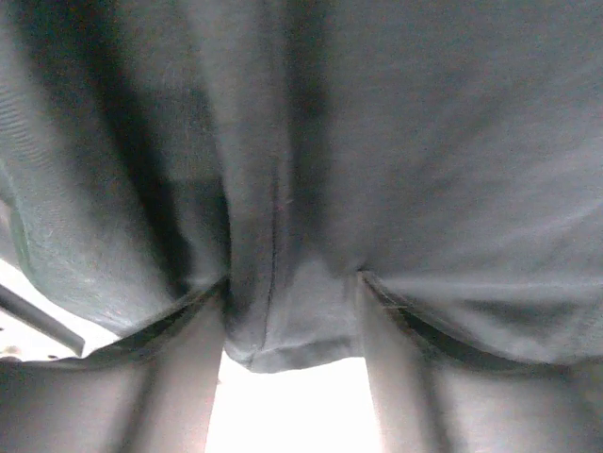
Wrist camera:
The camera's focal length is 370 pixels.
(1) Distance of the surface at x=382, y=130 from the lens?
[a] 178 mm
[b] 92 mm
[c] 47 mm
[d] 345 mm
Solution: b
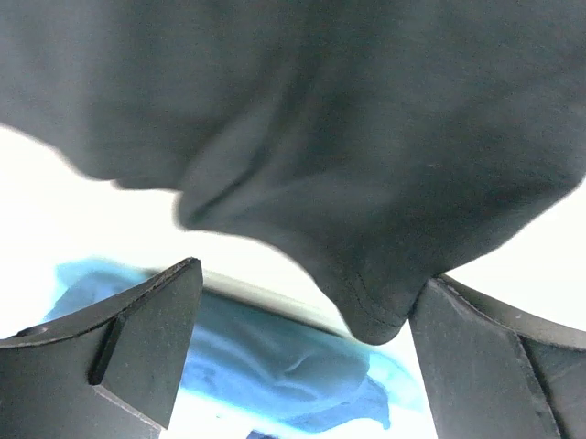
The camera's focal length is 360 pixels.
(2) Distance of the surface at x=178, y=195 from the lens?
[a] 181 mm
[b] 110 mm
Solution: a
